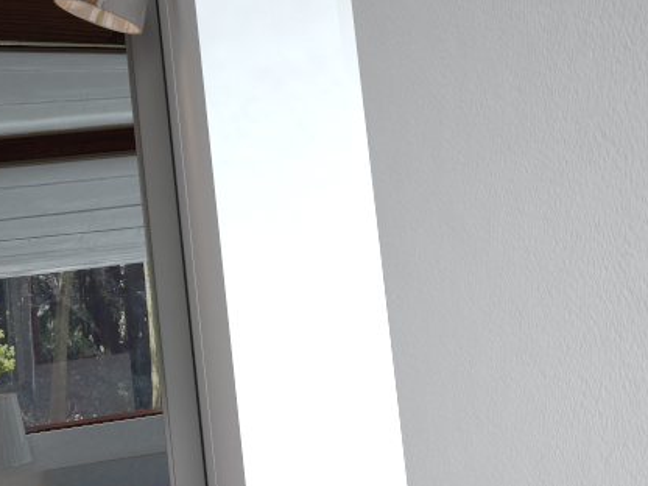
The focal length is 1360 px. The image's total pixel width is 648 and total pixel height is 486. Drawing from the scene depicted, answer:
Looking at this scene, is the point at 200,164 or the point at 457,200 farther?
the point at 200,164

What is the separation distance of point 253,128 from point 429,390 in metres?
1.00

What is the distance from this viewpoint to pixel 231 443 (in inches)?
65.2

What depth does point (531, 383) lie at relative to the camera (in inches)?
15.6

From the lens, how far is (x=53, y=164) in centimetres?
633

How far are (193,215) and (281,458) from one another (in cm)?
52

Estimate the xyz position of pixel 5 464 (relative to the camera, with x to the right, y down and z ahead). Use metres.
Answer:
(-1.24, 0.87, 5.68)

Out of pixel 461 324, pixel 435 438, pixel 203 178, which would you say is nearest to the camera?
pixel 461 324

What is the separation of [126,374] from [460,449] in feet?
19.6

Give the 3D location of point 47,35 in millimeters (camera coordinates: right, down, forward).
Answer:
(-1260, -962, 6409)

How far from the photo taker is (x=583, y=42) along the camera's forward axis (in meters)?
0.32

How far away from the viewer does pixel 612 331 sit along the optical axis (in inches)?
12.8

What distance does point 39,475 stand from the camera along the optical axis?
6164 millimetres

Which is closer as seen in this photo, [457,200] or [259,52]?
[457,200]

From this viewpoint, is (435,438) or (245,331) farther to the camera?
(245,331)

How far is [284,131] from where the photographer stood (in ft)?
5.00

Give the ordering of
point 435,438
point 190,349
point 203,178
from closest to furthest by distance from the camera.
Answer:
point 435,438, point 203,178, point 190,349

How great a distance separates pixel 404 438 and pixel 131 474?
5718 mm

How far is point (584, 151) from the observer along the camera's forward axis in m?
0.33

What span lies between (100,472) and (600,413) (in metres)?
5.98

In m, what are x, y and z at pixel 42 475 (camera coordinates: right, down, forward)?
(-1.19, 0.99, 6.16)

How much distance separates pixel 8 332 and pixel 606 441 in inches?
242

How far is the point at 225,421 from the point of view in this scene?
5.66ft
